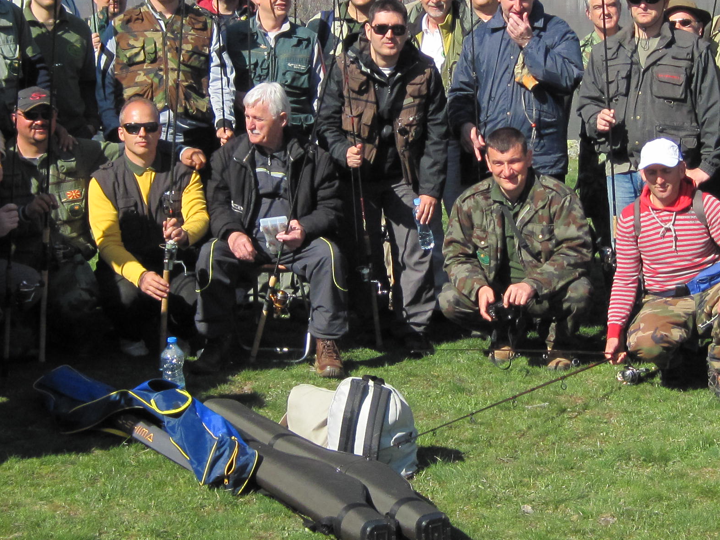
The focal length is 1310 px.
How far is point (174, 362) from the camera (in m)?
6.70
